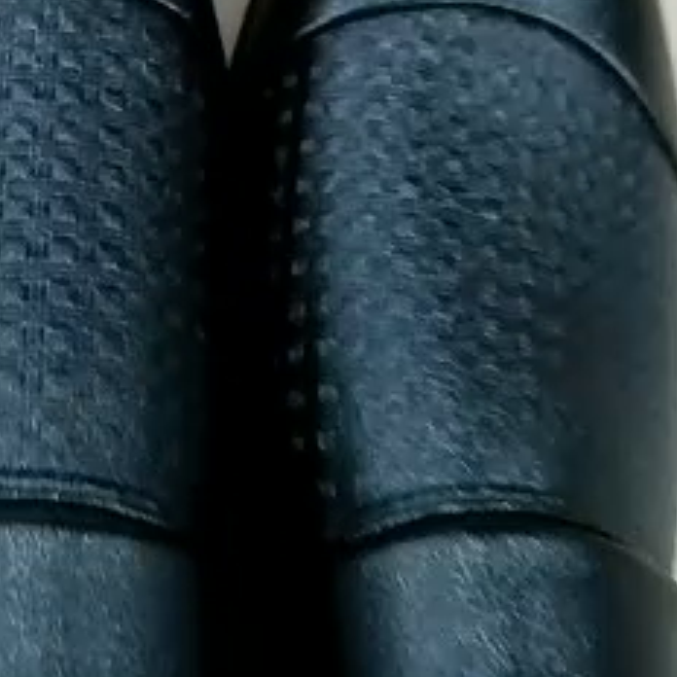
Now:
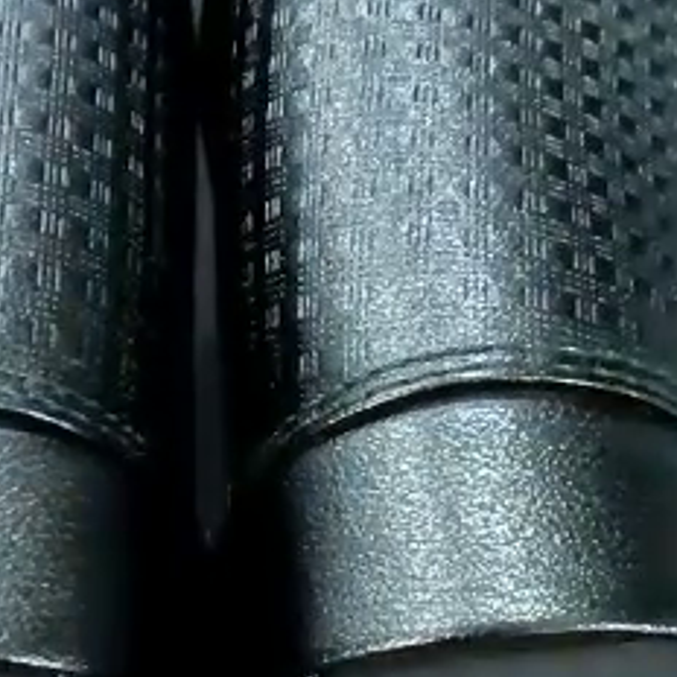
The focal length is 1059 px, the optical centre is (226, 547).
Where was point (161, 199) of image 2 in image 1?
moved
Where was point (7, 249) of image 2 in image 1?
moved
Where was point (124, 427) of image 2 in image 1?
moved
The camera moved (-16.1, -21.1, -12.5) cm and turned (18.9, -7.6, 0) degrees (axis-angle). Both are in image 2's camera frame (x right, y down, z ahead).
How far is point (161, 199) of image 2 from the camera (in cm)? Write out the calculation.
Match in image 1: it moved, so can't triangulate
Depth ≈ 11.9 cm
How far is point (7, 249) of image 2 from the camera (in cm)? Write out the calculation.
Match in image 1: it moved, so can't triangulate
Depth ≈ 10.5 cm
